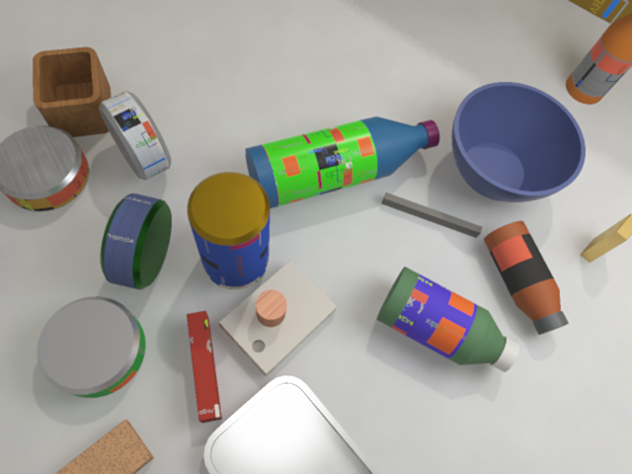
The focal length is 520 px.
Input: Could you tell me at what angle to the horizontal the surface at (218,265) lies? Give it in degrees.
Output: Roughly 90°
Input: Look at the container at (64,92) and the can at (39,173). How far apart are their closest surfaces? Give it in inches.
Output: Roughly 0.2 inches
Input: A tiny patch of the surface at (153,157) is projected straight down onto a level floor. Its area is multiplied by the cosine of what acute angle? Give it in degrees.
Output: Roughly 71°
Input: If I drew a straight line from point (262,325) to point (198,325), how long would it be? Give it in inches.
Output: Roughly 2.3 inches
